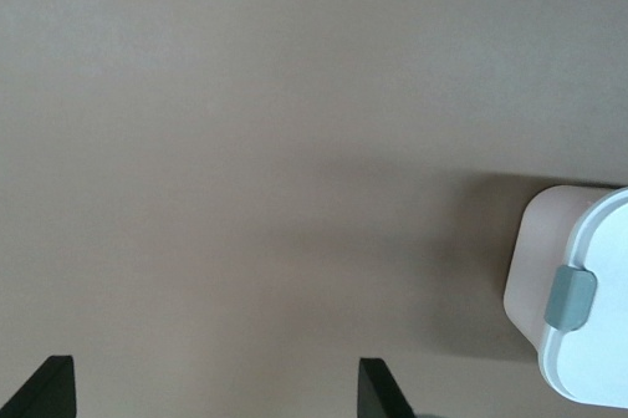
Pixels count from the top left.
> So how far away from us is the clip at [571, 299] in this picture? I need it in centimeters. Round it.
47
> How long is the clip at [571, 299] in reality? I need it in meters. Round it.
0.07
